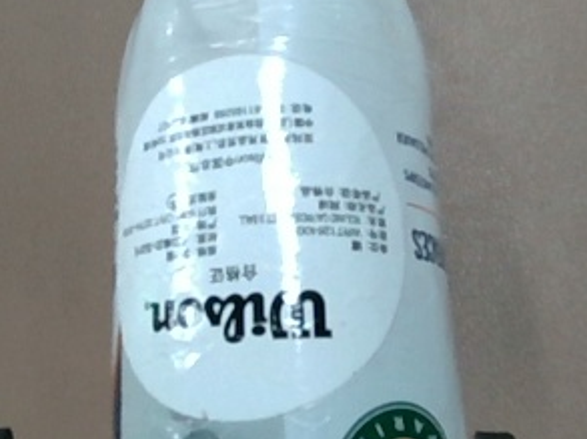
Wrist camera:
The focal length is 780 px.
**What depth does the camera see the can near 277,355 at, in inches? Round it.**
5 in

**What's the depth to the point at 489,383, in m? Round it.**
0.20 m

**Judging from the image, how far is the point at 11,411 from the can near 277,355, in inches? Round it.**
5 in

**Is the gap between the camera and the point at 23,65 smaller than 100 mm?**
no

